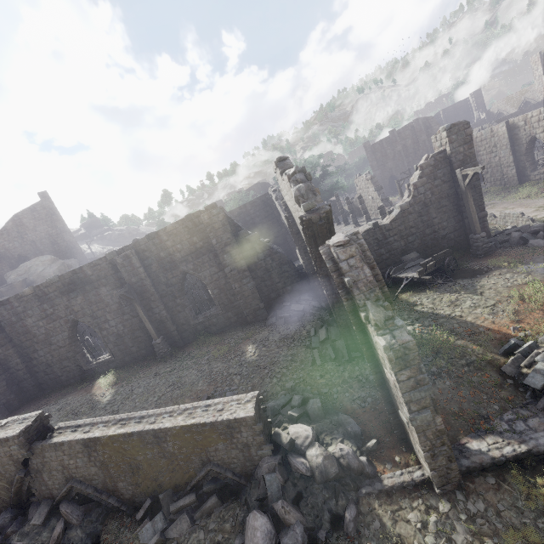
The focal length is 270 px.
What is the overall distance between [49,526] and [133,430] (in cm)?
371

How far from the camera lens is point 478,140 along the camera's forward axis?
27.7 m

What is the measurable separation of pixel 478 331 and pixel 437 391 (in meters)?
2.90

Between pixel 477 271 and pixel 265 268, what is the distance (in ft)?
35.3

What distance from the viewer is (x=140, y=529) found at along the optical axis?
7.18m

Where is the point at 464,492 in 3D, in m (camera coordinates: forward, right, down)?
(5.87, 4.16, 4.76)

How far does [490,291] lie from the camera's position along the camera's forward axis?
36.1 feet

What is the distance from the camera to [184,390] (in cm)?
1179

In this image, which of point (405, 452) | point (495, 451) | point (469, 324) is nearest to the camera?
point (495, 451)

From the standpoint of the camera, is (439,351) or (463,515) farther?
(439,351)

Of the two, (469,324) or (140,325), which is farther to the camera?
(140,325)

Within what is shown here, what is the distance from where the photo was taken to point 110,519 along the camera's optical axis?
25.2 ft

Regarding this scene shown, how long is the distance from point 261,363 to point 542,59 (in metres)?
55.1

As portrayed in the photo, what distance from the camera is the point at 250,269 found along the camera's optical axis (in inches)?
641

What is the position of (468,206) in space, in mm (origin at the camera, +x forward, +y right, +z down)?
(14148, 10236, -3427)

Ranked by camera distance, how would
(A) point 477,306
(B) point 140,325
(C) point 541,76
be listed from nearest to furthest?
(A) point 477,306
(B) point 140,325
(C) point 541,76

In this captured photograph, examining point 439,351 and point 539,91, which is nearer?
point 439,351

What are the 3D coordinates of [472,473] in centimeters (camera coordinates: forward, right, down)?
(607, 447, 451)

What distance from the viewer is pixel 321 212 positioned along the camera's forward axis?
25.5 ft

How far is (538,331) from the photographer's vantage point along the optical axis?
27.6ft

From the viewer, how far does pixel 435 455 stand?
575cm

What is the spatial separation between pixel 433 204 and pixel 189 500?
57.6ft

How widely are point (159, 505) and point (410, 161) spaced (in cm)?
6127
